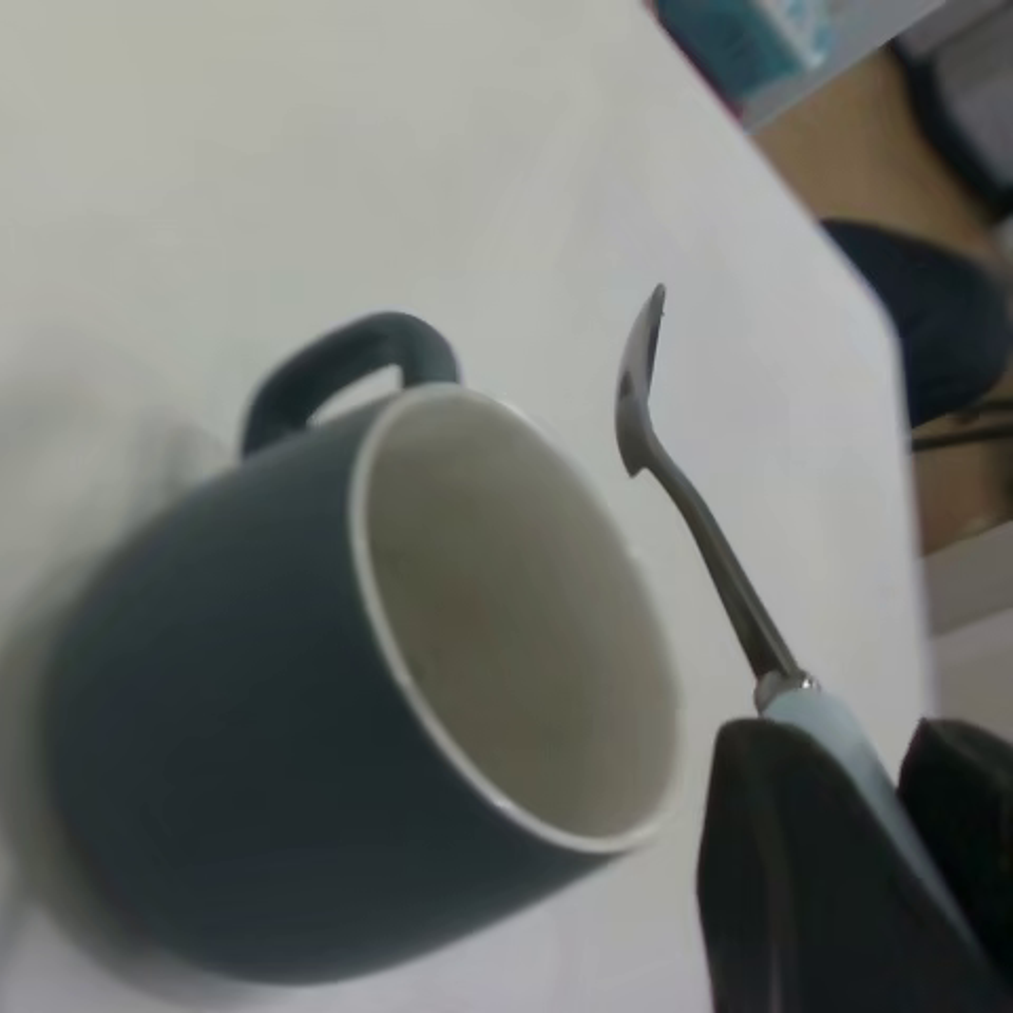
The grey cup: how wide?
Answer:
4.5 inches
